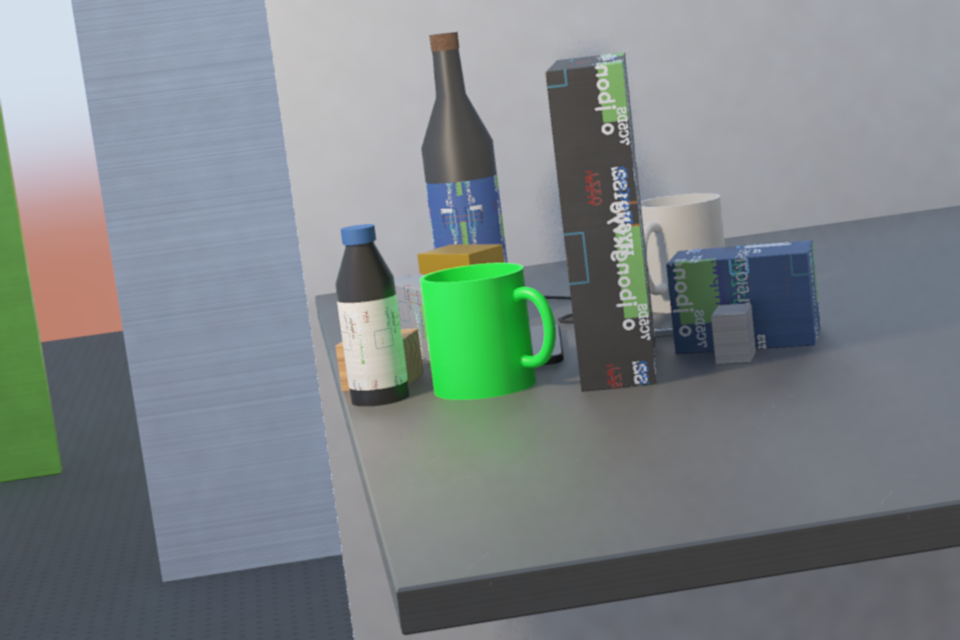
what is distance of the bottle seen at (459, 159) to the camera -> 1.89 m.
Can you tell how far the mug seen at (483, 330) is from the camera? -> 1.56 m.
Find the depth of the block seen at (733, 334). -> 1.58 m.
